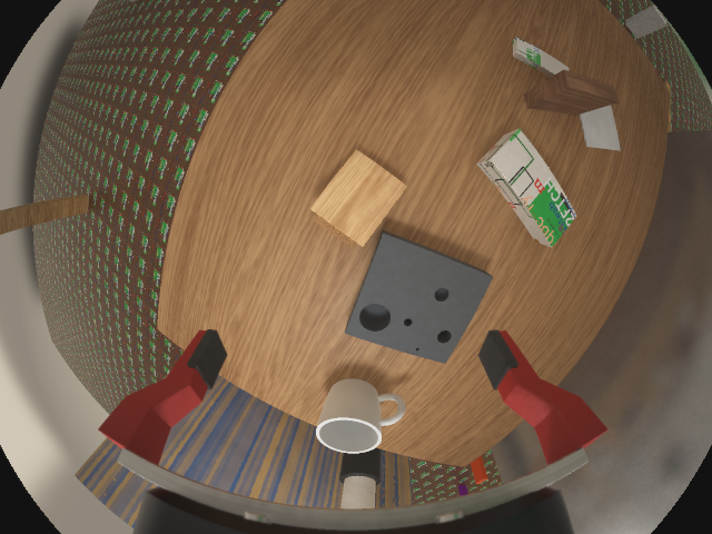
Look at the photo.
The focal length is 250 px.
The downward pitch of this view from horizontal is 74 deg.
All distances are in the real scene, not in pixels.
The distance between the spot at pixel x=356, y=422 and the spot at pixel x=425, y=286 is 24 cm.
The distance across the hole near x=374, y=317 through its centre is 4 cm.
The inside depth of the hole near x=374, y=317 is 2 cm.
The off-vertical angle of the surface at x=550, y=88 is 0 deg.
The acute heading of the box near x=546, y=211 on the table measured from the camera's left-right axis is 43 deg.
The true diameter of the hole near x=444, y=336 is 2 cm.
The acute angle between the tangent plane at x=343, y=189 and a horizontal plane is 14 deg.
